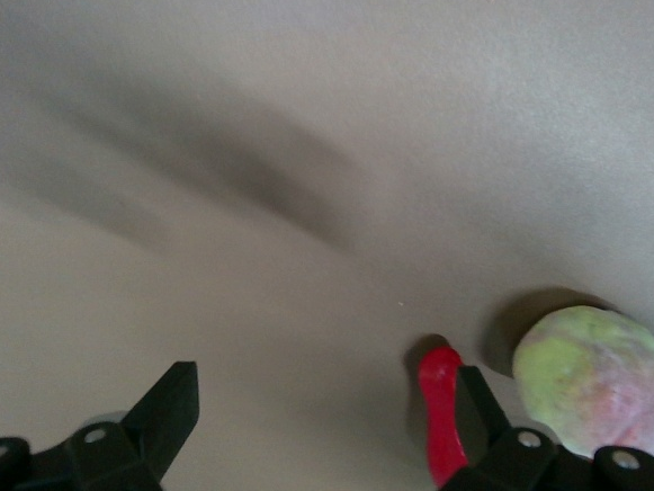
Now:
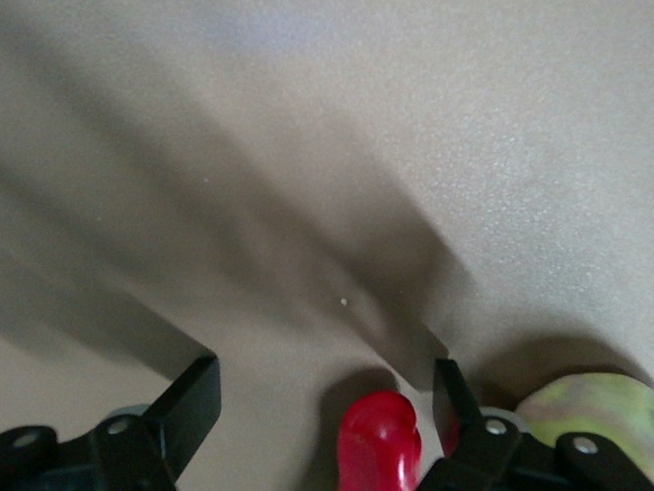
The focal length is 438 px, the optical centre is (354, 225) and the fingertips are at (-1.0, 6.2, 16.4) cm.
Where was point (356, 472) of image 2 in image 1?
[433, 395]
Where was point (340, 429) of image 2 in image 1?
[419, 374]
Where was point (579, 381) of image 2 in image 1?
[554, 315]
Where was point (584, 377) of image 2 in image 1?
[558, 312]
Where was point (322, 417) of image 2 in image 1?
[408, 369]
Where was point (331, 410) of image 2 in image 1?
[411, 363]
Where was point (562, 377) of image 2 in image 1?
[545, 315]
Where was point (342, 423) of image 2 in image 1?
[420, 370]
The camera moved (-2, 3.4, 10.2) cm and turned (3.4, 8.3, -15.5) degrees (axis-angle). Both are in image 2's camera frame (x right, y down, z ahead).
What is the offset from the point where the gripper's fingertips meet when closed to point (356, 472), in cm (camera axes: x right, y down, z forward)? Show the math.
Match in image 1: (433, 395)
Lens distortion: too large to triangulate
Depth ≈ 13.8 cm
Right of the camera = (x - centre x) × depth / focal length = (356 - 354) × 13.8 / 438 = 0.1 cm
Down from the camera = (y - centre y) × depth / focal length = (472 - 225) × 13.8 / 438 = 7.8 cm
From the fingertips = (right, down, depth) - fingertips = (0.1, 7.8, 13.8) - (-1.0, 6.2, 16.4) = (1.1, 1.6, -2.6) cm
Would closing now pinch that exact spot? maybe
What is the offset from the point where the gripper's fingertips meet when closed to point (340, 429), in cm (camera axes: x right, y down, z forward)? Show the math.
Match in image 1: (419, 374)
Lens distortion: small
With the camera's turn undone = (419, 374) rotated by (-3.4, -8.3, 15.5) degrees = (310, 406)
Shift in x = 310 - 340 = -30 px
Pixels from centre = 310 - 354 = -44 px
Depth = (focal length × move right - pixels from centre × move ahead) / shift = (438 × (-2) - (-44) × 10.2) / (-30) = (-876 - (-448.8)) / (-30) = -427.2 / (-30) = 14.2 cm
Right of the camera = (x - centre x) × depth / focal length = (340 - 354) × 14.2 / 438 = -0.5 cm
Down from the camera = (y - centre y) × depth / focal length = (429 - 225) × 14.2 / 438 = 6.6 cm
From the fingertips = (right, down, depth) - fingertips = (-0.5, 6.6, 14.2) - (-1.0, 6.2, 16.4) = (0.5, 0.4, -2.2) cm
Would closing now pinch that exact spot? yes
